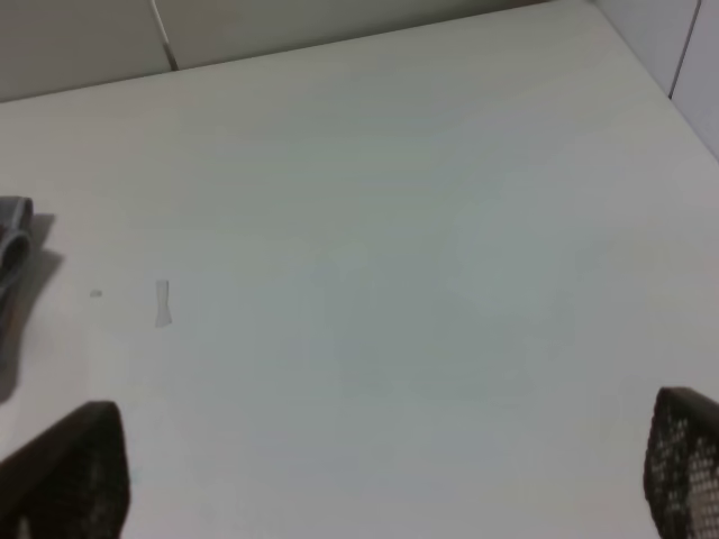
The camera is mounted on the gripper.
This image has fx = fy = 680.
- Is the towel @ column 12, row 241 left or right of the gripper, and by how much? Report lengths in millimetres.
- Approximately 239mm to the left.
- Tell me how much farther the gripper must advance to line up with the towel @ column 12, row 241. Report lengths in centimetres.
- Close to 36.8cm.
